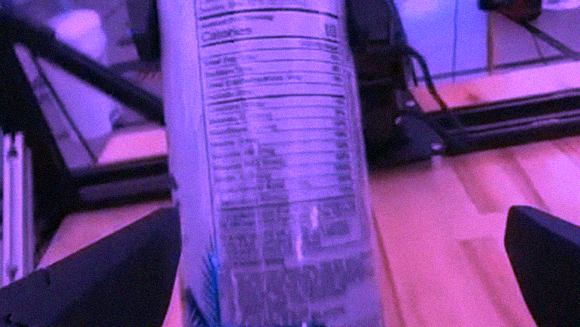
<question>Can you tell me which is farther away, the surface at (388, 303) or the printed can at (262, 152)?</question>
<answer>the surface at (388, 303)</answer>
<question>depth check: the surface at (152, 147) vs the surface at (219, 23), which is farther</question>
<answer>the surface at (152, 147)</answer>
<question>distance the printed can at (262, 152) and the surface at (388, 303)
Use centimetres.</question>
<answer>29.4 cm</answer>
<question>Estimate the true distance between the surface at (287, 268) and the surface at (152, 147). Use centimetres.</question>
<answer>55.6 cm</answer>
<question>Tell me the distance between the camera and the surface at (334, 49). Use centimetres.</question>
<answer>13.3 cm</answer>
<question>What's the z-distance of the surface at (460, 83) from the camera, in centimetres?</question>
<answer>67.7 cm</answer>
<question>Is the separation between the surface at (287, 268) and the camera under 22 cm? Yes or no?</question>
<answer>yes</answer>
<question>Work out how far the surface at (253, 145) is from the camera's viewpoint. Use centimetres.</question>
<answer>12.5 cm</answer>
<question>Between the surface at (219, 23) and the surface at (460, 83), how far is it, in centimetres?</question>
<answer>61.2 cm</answer>
